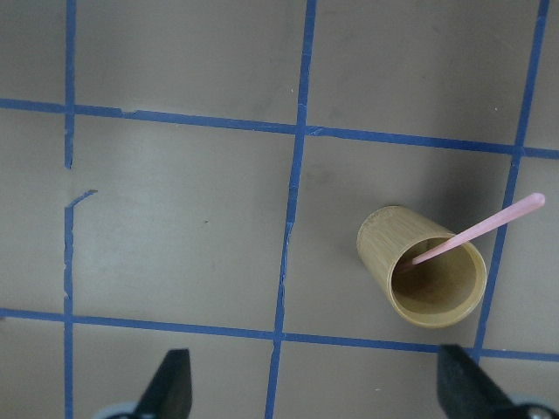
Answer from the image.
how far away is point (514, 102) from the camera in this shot 17.0 inches
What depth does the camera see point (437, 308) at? 14.2 inches
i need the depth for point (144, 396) 4.5 inches
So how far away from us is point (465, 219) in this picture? 17.9 inches
